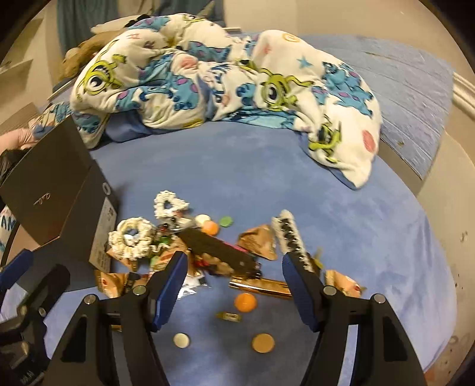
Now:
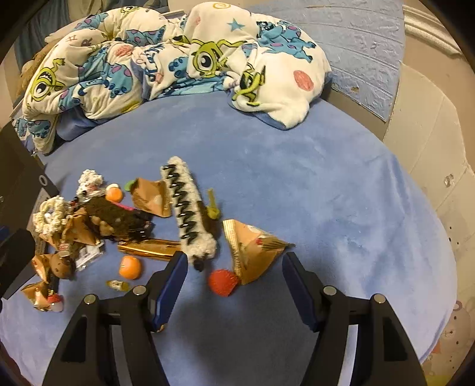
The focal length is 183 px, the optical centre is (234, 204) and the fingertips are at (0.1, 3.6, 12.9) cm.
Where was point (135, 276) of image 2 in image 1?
[251, 310]
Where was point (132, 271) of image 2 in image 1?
[249, 305]
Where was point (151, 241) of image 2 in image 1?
[265, 281]
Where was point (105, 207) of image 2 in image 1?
[220, 247]
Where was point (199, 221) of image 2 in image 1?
[311, 270]
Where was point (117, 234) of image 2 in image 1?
[235, 274]
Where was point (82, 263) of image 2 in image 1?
[179, 292]
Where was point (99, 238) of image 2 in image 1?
[199, 270]
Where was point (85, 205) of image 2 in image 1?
[178, 234]
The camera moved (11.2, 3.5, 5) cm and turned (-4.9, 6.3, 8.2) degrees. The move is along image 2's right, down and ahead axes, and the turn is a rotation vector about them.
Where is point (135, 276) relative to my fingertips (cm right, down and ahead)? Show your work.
In image 1: (251, 310)
Lens distortion: too large to triangulate
Estimated depth ≈ 14.9 cm
Right of the camera ≈ -9.7 cm
Down from the camera ≈ 7.1 cm
From the fingertips = (right, down, depth) − fingertips = (-9.7, 7.1, 14.9) − (0.1, 3.6, 12.9) = (-9.8, 3.5, 2.0) cm
Is that point where the fingertips would close? no
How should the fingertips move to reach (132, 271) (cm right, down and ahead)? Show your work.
In image 1: (249, 305)
Lens distortion: too large to triangulate
Estimated depth ≈ 14.7 cm
Right of the camera ≈ -9.8 cm
Down from the camera ≈ 6.4 cm
From the fingertips = (right, down, depth) − fingertips = (-9.8, 6.4, 14.7) − (0.1, 3.6, 12.9) = (-9.9, 2.8, 1.8) cm
Is that point where the fingertips would close? no
